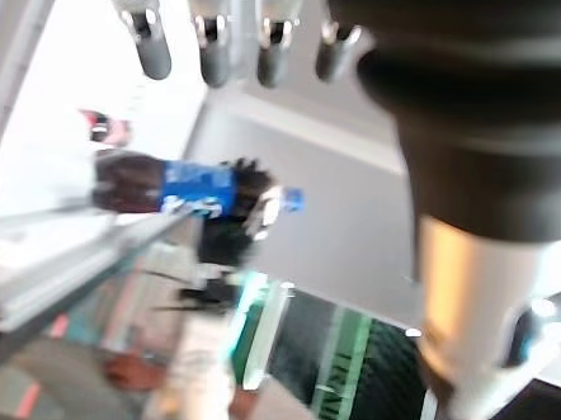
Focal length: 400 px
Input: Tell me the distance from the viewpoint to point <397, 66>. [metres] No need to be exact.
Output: Approximately 0.07 m.
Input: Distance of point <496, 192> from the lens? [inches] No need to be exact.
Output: That's 3 in.
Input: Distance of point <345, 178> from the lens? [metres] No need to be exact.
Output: About 0.93 m.
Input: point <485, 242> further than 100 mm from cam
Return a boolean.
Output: false
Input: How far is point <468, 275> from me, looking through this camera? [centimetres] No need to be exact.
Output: 9 cm.
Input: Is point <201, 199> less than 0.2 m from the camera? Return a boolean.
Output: false
